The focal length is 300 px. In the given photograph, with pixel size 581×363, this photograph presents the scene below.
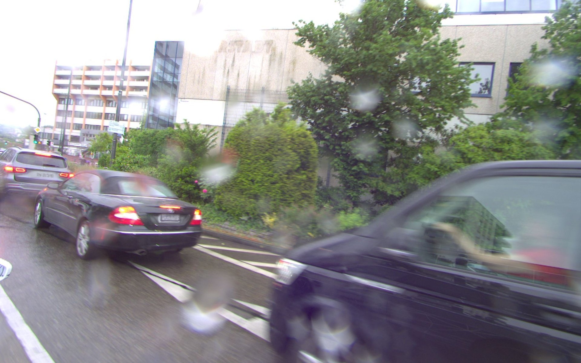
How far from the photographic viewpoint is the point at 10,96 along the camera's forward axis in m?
25.4

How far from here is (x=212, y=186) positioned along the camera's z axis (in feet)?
37.8

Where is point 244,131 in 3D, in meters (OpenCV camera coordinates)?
(-1.39, -1.68, 8.88)

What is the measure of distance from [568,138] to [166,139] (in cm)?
1907

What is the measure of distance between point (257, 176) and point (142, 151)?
1566cm

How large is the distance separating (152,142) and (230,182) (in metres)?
13.6

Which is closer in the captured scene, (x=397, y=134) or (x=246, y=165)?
(x=246, y=165)

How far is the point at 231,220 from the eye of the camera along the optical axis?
8894 millimetres

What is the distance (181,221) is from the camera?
5033 millimetres

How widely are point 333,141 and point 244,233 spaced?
717cm

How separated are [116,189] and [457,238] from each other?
4991mm

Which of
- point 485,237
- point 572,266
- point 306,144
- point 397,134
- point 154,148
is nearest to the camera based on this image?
point 485,237

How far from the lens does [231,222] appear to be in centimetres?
885

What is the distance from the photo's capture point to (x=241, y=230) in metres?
8.36

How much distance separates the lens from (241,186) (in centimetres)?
864

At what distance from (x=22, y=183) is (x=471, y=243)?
11014 mm

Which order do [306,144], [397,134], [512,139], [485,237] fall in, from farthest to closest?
[397,134] > [512,139] > [306,144] > [485,237]

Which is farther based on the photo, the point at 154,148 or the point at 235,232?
the point at 154,148

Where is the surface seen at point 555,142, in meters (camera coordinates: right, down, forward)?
(10.20, -1.77, 11.57)

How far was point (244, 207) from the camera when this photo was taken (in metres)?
8.59

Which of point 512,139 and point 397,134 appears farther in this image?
point 397,134

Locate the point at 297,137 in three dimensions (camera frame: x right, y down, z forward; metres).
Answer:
(0.17, -1.43, 8.51)

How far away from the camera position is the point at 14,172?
26.9 ft
